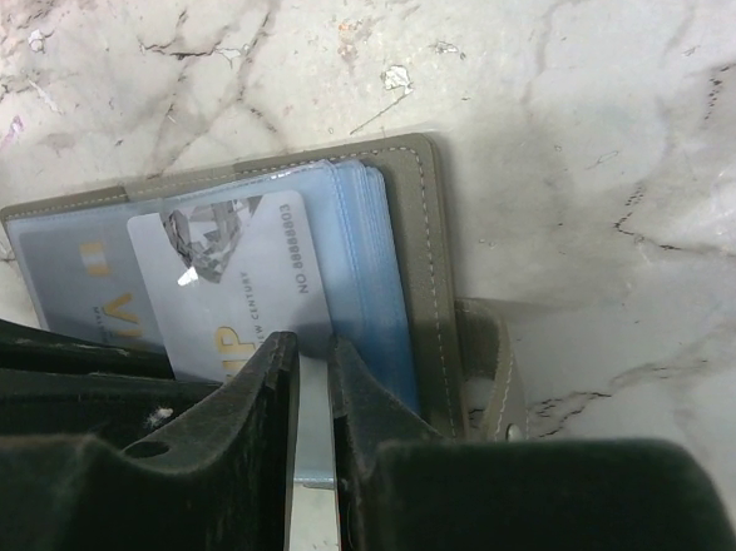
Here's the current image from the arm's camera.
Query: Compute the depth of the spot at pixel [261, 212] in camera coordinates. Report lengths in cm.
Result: 14.4 cm
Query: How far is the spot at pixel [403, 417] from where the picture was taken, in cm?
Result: 8.8 cm
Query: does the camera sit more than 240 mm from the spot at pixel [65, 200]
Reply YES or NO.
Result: NO
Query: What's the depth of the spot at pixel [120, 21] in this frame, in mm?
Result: 157 mm
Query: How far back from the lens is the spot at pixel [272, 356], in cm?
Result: 12.1 cm
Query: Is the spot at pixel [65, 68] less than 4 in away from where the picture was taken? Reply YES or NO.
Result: NO
